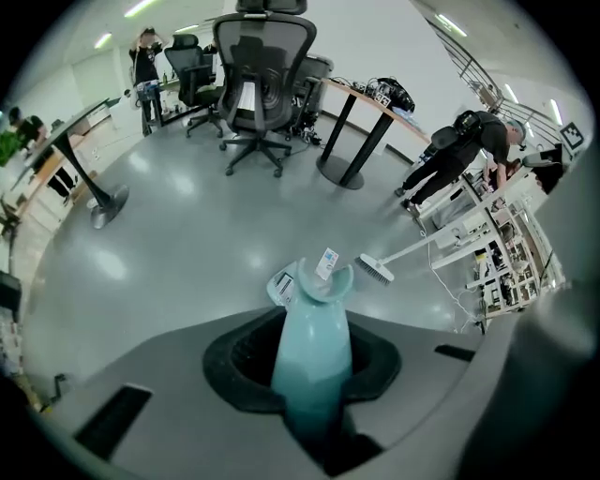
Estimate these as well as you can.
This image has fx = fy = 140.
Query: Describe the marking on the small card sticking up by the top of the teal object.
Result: Blue markings on white
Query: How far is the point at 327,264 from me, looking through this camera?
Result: Approximately 88.4 cm.
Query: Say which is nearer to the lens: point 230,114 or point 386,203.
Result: Point 230,114.
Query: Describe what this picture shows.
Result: A fisheye view of a bright room with a grey floor, office chairs, tables, a few people, a broom, and a teal object in the foreground.
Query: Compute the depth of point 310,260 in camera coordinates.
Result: Approximately 86.9 cm.
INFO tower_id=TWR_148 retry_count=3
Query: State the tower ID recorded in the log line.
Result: TWR_148
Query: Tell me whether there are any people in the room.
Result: Yes, there are people in the room.
